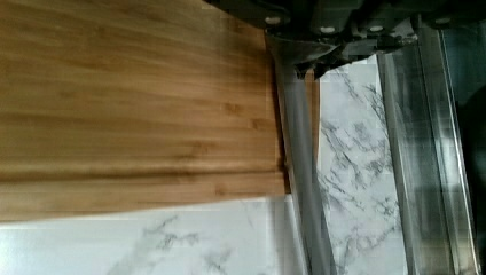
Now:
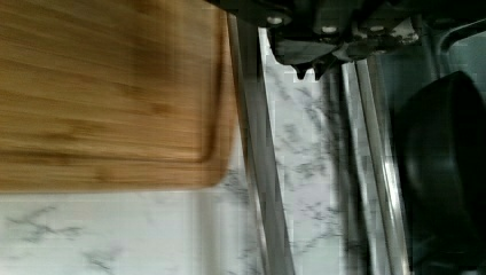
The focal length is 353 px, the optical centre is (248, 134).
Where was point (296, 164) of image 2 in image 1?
[366, 162]
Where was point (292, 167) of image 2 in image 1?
[364, 166]
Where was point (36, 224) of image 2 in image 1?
[164, 232]
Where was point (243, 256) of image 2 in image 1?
hidden
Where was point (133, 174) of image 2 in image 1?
[241, 185]
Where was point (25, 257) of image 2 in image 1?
[159, 262]
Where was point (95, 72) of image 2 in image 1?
[206, 95]
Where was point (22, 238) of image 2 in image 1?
[156, 246]
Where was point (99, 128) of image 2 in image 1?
[213, 146]
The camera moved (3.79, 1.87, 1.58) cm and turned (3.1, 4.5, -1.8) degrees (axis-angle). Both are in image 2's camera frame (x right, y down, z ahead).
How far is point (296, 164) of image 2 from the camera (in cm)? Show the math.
In image 1: (366, 162)
Lens distortion: small
Without the rotation = (366, 162) rotated by (-3.1, -4.5, 1.8) degrees = (335, 184)
Disparity in x = 335 - 296 = 39 px
Pixels from centre = 335 - 248 = 87 px
Depth = (focal length * move right - pixels from centre * move ahead) / disparity = (353 * 3.79 - 87 * 1.58) / 39 = (1337.87 - 137.46) / 39 = 1200.41 / 39 = 30.8 cm
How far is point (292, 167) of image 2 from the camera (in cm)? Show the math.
In image 1: (364, 166)
Lens distortion: small
Without the rotation = (364, 166) rotated by (-3.1, -4.5, 1.8) degrees = (333, 188)
Disparity in x = 333 - 292 = 41 px
Pixels from centre = 333 - 248 = 85 px
Depth = (focal length * move right - pixels from centre * move ahead) / disparity = (353 * 3.79 - 85 * 1.58) / 41 = (1337.87 - 134.3) / 41 = 1203.57 / 41 = 29.4 cm
